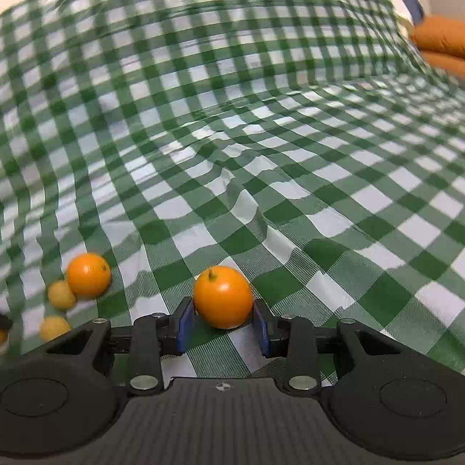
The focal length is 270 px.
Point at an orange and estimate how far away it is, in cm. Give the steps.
Location: (222, 291)
Edge pixels: (200, 274), (245, 319)
Span in pixels = sqrt((245 - 200)^2 + (319 - 274)^2) = 64 px
Physical span ≈ 3.3 cm
Depth = focal length * physical span / span in pixels = 270 * 3.3 / 64 = 13.9 cm
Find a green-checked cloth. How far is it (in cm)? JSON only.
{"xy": [288, 143], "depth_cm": 33.1}
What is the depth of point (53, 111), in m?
0.36
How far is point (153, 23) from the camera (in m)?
0.37
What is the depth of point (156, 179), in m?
0.33
